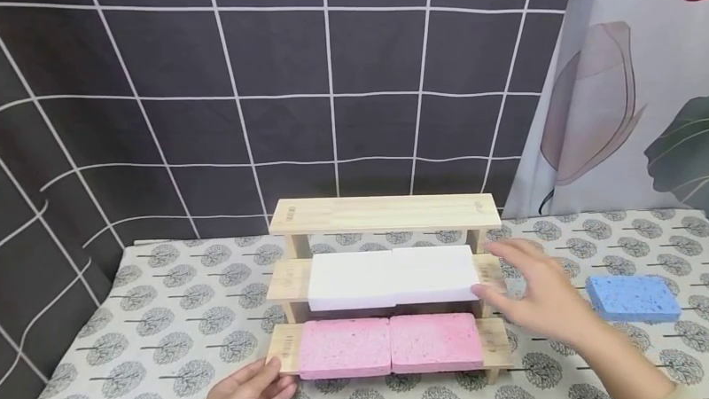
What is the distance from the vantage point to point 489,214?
20.89 inches

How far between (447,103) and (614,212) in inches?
16.58

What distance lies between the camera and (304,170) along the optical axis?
2.188 feet

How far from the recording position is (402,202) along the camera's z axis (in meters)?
0.574

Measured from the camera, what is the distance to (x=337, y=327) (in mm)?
530

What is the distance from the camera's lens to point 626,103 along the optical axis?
57.4cm

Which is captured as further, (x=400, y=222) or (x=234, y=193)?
(x=234, y=193)

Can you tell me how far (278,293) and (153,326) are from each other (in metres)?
0.219

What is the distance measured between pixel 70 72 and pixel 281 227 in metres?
0.332

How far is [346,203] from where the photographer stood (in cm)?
58.5

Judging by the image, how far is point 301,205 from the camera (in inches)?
22.87

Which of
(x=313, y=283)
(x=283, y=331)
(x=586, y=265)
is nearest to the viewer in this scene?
(x=313, y=283)

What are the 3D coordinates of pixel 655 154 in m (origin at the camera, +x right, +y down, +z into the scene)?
(0.499, -0.082, 0.643)

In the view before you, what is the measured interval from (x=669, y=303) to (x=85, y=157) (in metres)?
0.850

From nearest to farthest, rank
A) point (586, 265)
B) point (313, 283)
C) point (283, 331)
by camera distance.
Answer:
1. point (313, 283)
2. point (283, 331)
3. point (586, 265)

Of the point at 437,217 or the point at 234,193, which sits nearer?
the point at 437,217

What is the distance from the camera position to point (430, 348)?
496mm

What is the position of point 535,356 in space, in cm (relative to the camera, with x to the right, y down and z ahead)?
(23.7, 22.8, 54.9)

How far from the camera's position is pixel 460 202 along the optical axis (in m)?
0.559

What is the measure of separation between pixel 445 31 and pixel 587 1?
0.199 meters

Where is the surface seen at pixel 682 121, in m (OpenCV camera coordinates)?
(0.523, -0.136, 0.610)

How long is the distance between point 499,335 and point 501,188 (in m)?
0.287

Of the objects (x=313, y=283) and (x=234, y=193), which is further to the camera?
(x=234, y=193)
